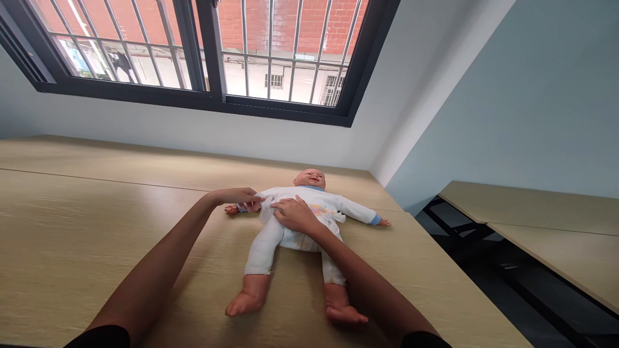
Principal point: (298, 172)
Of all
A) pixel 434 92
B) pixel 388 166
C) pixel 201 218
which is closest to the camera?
pixel 201 218

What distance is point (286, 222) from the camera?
1.117 ft

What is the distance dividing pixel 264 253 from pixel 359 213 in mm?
303

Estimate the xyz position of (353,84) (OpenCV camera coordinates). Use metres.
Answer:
(0.226, -0.482, 0.652)

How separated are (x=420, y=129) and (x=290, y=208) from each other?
1.948ft

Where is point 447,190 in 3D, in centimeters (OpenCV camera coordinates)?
(67.4, 11.2, 71.7)

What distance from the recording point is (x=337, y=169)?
91.3cm

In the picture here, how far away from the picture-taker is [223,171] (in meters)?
0.66

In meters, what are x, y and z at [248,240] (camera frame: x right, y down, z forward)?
(-0.122, 0.220, 0.383)

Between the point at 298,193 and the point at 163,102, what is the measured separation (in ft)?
2.48

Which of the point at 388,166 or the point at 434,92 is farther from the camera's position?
the point at 388,166

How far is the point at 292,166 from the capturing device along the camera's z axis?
78.6 cm

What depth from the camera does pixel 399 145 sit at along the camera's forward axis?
0.68 metres

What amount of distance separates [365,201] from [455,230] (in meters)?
0.60

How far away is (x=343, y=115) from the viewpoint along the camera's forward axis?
730 mm

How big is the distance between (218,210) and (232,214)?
52mm

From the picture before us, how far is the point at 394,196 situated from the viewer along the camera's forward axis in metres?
0.76

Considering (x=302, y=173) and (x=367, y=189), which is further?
(x=367, y=189)

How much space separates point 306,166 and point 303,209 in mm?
493

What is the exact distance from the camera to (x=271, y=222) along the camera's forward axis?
14.20 inches

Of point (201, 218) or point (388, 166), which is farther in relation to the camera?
point (388, 166)

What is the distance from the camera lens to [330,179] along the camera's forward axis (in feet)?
2.52

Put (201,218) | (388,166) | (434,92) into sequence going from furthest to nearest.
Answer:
(388,166), (434,92), (201,218)
